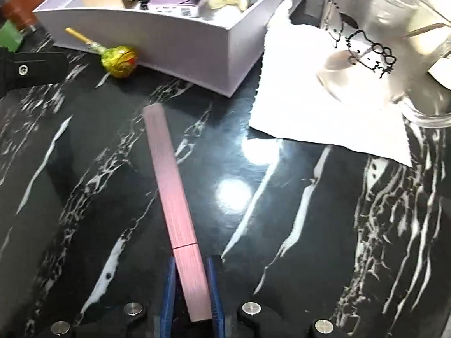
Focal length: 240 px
depth to the slim pink ribbed tube:
131 millimeters.
the slim pink ribbed tube grasp width:
15 millimeters.
